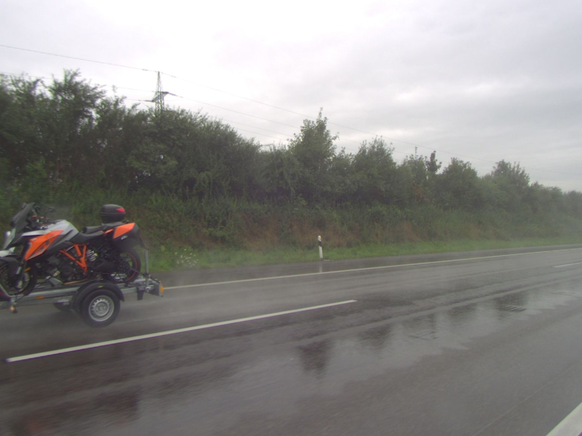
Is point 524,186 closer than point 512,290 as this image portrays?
No

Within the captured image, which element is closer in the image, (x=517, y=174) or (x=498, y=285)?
(x=498, y=285)

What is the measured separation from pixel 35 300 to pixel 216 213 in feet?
50.1

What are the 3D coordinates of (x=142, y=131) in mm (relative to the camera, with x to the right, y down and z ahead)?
(-7003, -3901, 19765)

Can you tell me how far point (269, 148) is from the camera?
28.5 metres

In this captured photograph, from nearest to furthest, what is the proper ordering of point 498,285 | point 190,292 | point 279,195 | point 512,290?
point 190,292
point 512,290
point 498,285
point 279,195

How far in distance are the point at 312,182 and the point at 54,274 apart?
76.2ft

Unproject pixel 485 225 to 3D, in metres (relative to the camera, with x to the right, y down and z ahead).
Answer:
(17.40, 0.65, 39.33)

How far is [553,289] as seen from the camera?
33.0 feet

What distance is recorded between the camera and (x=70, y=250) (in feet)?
20.0

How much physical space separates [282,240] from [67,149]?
1105 cm

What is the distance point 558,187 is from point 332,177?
4654 centimetres

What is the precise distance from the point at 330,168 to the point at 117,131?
17.4 m

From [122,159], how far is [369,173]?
19386mm

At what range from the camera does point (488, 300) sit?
847 centimetres

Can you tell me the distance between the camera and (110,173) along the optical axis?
1964 cm

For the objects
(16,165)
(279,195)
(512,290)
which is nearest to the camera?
(512,290)

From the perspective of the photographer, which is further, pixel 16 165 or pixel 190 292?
pixel 16 165

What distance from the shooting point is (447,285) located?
10.6 meters

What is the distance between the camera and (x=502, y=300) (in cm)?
853

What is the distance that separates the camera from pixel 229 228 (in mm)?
20987

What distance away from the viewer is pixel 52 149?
1739cm

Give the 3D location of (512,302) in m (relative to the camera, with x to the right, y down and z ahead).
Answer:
(4.19, 1.54, 8.31)
